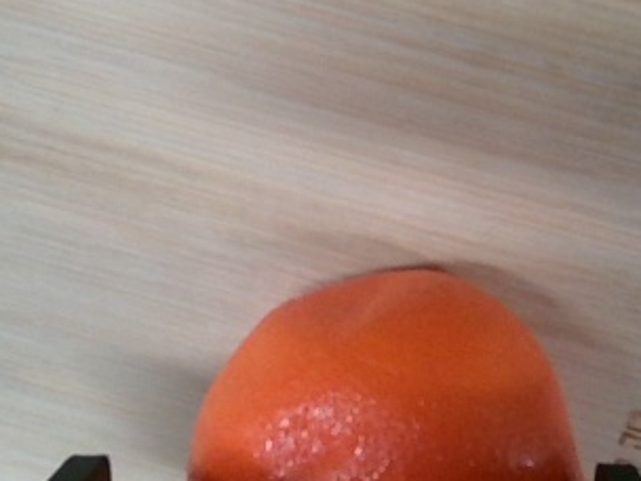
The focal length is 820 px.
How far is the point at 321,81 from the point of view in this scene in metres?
0.16

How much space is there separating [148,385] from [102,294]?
2.4cm

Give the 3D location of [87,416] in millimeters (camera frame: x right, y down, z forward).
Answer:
(-55, 42, 203)

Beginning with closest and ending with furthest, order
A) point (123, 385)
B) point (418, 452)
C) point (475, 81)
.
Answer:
point (418, 452) < point (475, 81) < point (123, 385)

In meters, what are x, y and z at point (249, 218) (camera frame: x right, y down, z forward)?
(-0.015, -0.005, 0.175)

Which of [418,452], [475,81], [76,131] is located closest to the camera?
[418,452]

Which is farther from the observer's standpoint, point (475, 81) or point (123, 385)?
point (123, 385)

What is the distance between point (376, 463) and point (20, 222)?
0.331 ft

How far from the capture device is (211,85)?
0.17 meters

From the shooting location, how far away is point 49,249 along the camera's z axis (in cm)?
18.8

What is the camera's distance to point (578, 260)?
165 mm

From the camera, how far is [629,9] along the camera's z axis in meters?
0.14

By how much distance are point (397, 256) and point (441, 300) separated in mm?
25

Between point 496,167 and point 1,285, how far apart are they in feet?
0.38

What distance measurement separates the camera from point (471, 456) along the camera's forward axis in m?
0.13

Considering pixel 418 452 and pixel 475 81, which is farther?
pixel 475 81

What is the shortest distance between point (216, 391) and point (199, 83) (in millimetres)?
61

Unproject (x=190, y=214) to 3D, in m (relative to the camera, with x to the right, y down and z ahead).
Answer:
(-0.027, -0.006, 0.178)

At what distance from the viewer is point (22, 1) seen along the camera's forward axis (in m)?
0.17

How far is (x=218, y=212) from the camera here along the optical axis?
0.18 metres

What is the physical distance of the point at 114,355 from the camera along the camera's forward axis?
195mm

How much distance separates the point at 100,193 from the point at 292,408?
0.07m
